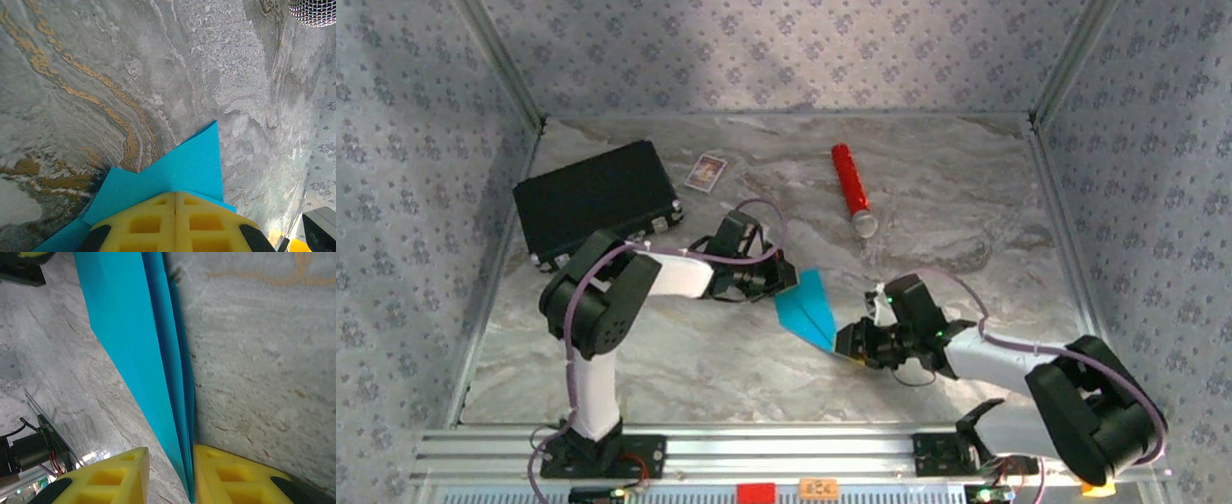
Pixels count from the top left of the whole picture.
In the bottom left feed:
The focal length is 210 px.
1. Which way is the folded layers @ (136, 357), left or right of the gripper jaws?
Left.
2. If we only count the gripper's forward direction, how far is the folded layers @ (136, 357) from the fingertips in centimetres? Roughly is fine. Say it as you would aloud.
Four centimetres.
